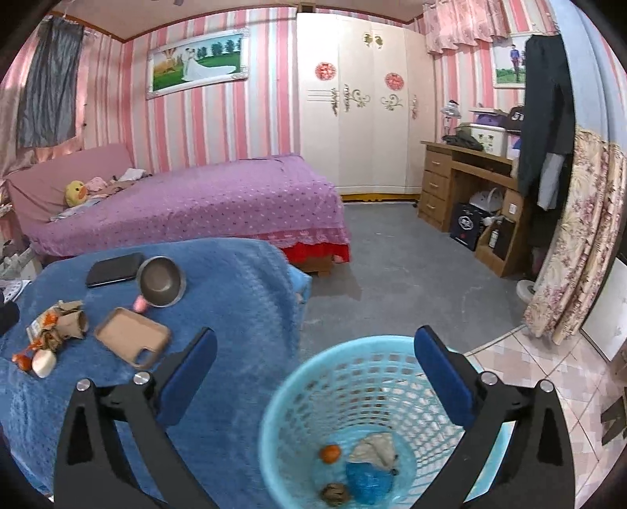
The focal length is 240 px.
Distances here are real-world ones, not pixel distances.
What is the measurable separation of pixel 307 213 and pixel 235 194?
13.04 inches

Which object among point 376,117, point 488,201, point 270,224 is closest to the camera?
point 270,224

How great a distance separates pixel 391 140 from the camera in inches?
89.65

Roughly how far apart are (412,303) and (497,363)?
51.9cm

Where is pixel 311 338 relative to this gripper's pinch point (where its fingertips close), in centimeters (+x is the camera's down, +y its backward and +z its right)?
(28.7, -78.9, -1.1)

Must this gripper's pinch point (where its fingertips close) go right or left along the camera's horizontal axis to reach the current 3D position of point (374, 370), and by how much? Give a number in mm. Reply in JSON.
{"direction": "right", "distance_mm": 79}

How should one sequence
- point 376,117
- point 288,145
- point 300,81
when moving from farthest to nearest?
point 288,145, point 376,117, point 300,81

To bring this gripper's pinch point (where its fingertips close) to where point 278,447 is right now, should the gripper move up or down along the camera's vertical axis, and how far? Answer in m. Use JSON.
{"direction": "down", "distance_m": 0.142}

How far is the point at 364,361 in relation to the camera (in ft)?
0.917

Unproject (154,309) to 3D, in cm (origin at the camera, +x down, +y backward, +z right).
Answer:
(8.1, -31.0, -24.8)

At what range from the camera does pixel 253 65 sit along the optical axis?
2126 mm

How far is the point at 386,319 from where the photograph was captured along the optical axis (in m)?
1.002

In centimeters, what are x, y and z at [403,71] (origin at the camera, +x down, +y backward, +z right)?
(-201.4, -190.9, 96.4)

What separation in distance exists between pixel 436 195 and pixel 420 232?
37.7 cm

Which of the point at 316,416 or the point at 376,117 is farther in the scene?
the point at 376,117

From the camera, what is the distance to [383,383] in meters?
0.298

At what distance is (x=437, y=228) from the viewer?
6.217 feet

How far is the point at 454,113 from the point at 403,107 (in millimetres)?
723

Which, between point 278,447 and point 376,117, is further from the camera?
point 376,117

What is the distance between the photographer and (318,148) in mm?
2210

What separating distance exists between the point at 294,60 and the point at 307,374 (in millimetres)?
3084

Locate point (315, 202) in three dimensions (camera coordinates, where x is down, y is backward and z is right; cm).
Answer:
(-23.9, -103.5, 0.7)

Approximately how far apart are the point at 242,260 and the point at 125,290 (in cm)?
24.5

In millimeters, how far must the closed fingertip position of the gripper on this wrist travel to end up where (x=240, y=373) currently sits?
167

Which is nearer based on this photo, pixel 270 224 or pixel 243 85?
pixel 270 224

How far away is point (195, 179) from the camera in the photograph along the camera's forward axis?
4.933 feet

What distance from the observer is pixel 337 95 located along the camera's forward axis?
78.07 inches
